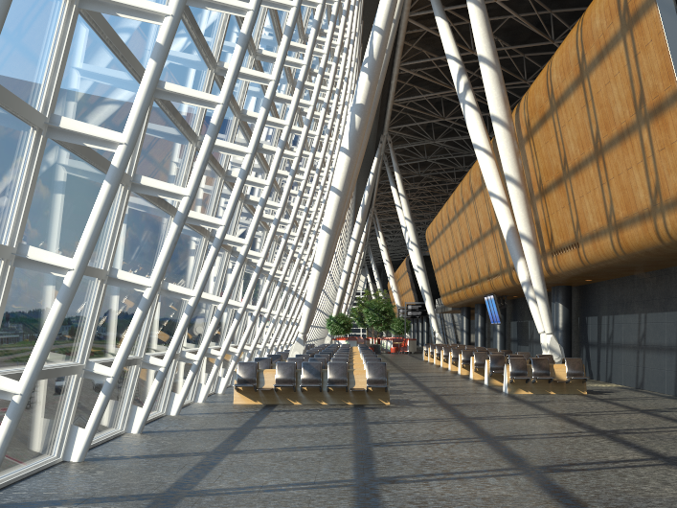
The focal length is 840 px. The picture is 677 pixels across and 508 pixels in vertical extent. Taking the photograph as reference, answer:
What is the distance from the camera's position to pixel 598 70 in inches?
685

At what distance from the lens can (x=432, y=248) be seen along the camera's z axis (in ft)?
172

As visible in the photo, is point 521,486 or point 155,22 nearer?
point 155,22

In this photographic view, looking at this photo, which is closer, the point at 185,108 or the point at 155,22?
the point at 155,22

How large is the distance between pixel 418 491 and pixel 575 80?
43.5ft

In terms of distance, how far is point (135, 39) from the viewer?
9.09m

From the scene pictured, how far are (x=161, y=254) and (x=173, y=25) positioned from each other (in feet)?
10.6

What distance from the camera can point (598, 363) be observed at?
1026 inches

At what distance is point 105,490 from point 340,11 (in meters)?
22.9

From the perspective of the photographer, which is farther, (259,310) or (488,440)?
(259,310)

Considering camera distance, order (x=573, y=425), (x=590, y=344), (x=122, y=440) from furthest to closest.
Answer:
(x=590, y=344), (x=573, y=425), (x=122, y=440)

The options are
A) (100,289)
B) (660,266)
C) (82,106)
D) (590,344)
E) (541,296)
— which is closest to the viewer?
(82,106)

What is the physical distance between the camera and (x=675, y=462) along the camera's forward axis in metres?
9.70

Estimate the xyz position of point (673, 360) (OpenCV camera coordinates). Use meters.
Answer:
(7.87, 2.52, 19.98)

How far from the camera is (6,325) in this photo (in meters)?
7.35

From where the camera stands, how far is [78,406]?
9958 millimetres

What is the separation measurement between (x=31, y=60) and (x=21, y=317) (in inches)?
92.1

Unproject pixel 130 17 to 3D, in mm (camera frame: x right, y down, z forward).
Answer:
(-1735, -1957, 7200)

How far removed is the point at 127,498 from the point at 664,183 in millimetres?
11612

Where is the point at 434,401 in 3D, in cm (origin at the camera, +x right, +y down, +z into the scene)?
(208, 319, 1820)

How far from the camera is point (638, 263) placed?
62.9ft

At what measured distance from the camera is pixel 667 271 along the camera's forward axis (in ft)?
67.4

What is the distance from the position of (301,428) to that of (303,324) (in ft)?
40.4
